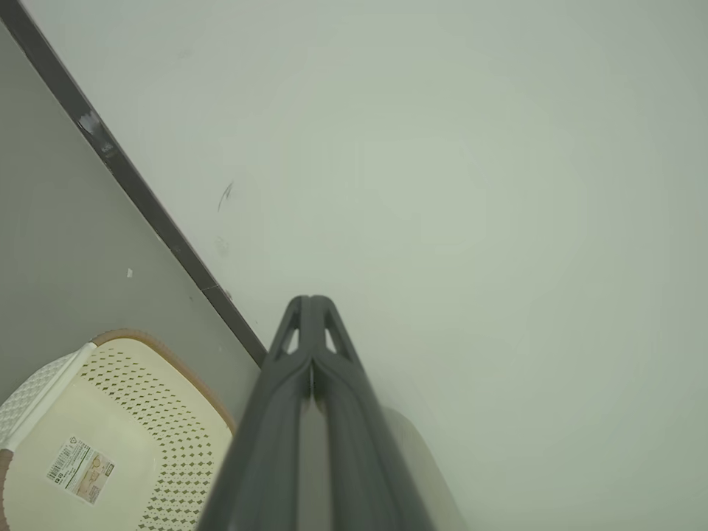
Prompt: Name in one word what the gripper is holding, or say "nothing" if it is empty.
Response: Nothing

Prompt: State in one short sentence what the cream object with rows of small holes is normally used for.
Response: It is normally used for holding or carrying things such as laundry.

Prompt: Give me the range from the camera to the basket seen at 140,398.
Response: 0.456 m.

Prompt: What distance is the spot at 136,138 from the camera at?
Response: 0.527 m.

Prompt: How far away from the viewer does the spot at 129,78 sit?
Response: 0.475 m.

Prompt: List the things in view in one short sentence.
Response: A cream plastic basket with a label, a pale wall, a dark baseboard strip, a grey floor and the gripper are in view.

